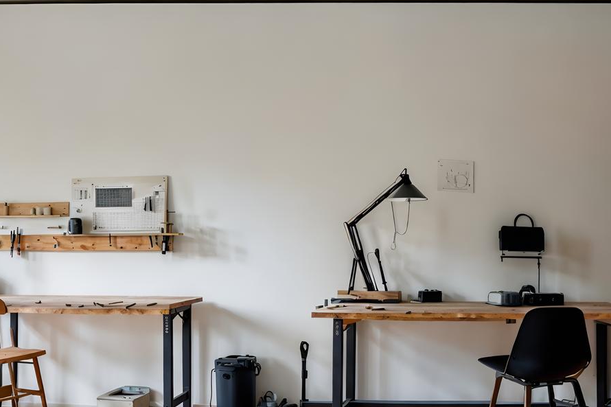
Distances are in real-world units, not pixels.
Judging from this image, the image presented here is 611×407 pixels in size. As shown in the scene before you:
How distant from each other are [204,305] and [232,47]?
1.88 metres

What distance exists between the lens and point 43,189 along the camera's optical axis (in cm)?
466

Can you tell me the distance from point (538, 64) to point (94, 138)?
128 inches

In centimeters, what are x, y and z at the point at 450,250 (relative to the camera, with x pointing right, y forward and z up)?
(101, 450, -34)

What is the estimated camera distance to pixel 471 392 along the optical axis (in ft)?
14.5

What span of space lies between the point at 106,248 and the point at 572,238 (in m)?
3.33

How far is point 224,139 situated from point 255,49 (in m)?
0.69

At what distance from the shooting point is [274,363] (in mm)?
4479

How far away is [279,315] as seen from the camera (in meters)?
4.50

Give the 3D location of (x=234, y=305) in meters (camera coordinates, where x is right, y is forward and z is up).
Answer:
(-0.52, 4.52, -0.75)

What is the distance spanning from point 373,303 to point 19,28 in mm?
3316

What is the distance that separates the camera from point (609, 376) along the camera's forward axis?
439cm

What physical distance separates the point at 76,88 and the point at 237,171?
4.51 feet

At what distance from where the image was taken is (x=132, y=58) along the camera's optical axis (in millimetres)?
4699

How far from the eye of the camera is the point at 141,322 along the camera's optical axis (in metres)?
4.53

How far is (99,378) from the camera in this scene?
14.8 feet

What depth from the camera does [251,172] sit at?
458 cm

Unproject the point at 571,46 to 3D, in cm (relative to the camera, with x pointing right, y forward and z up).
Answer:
(186, 465, 109)
